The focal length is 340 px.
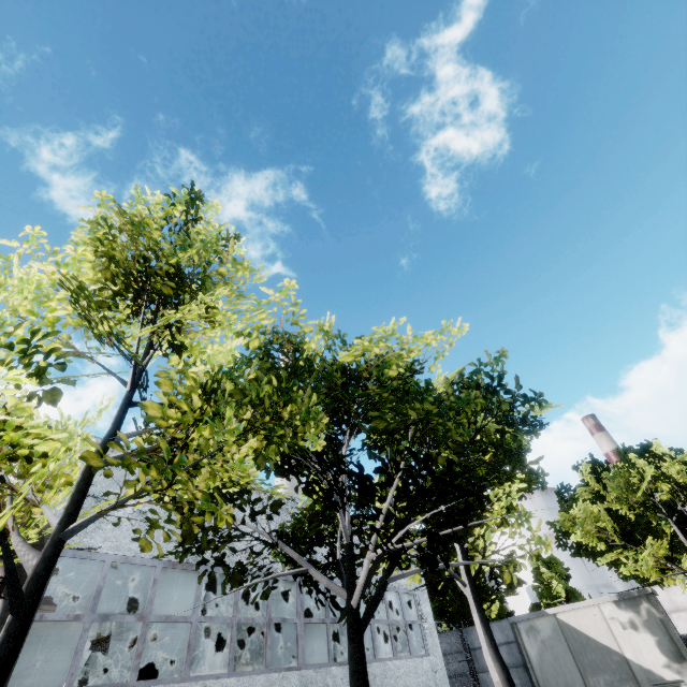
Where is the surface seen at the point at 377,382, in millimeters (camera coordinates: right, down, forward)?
(711, 824, 7227)

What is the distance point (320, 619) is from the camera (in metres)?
12.2

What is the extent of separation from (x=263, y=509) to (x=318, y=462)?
1.35m

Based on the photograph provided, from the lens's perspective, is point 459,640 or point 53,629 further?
point 53,629

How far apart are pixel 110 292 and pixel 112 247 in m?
0.82

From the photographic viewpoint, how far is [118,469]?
9.77 metres

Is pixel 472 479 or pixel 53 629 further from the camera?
pixel 53 629

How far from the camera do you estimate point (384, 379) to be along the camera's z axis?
23.5 ft

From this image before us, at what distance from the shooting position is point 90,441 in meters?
3.31

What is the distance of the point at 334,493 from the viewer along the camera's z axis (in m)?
5.98

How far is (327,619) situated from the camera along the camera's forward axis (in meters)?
12.5

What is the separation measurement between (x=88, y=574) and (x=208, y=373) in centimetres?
1703

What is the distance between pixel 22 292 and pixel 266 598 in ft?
19.8

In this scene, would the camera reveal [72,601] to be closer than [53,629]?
Yes

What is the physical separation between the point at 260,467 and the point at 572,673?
1719cm

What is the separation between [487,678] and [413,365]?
2089 centimetres

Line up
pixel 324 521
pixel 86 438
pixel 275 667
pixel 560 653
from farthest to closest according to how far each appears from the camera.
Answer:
1. pixel 560 653
2. pixel 275 667
3. pixel 324 521
4. pixel 86 438

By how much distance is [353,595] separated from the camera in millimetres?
5926

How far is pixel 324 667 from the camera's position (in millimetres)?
11422

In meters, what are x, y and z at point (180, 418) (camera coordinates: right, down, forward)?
(-1.93, 0.89, 4.09)

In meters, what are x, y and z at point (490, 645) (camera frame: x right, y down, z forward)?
(3.70, 7.62, 8.66)

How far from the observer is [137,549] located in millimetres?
9117

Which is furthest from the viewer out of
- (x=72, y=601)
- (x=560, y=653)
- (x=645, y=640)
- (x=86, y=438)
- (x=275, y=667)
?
(x=72, y=601)
